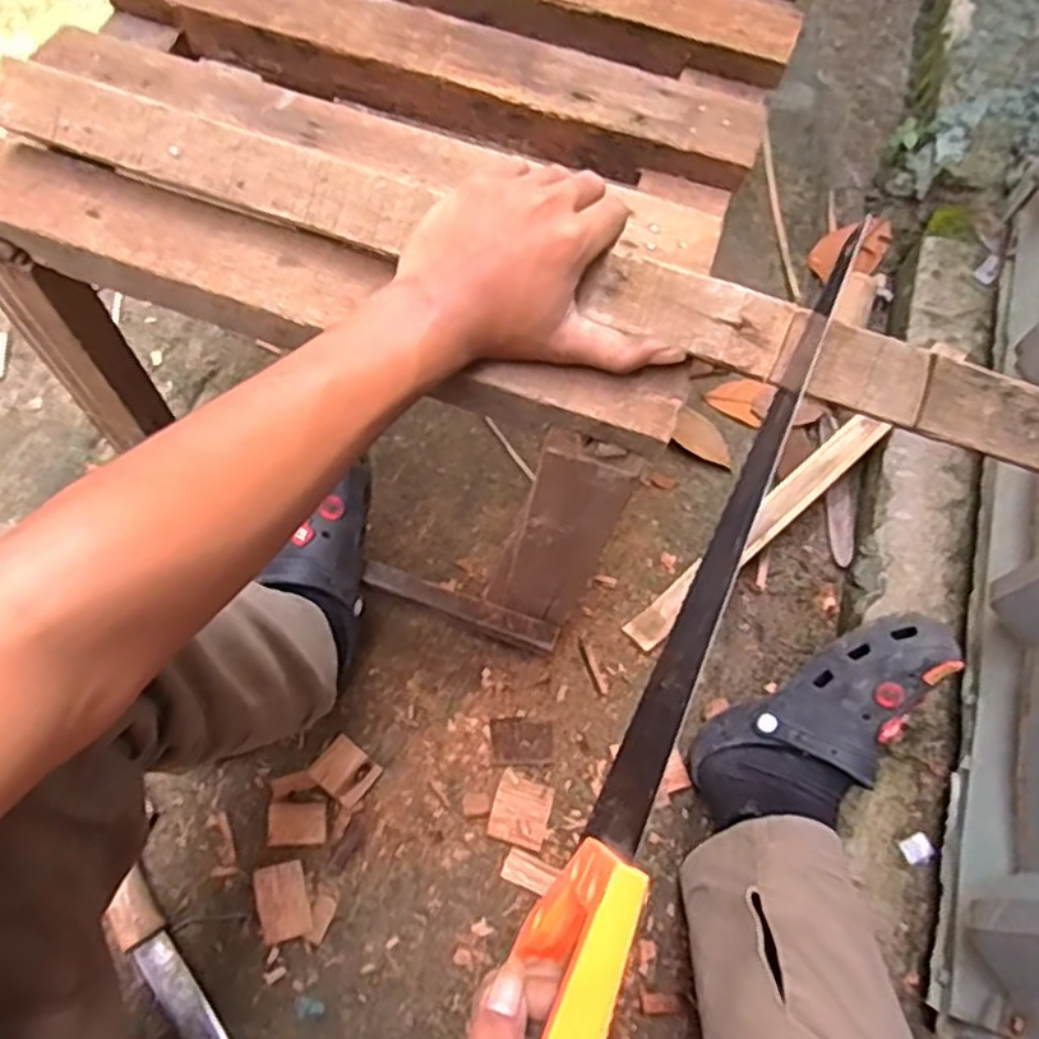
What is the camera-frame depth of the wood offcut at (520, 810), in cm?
76.5
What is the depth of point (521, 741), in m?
0.790
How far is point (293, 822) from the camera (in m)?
0.748
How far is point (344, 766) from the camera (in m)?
0.766
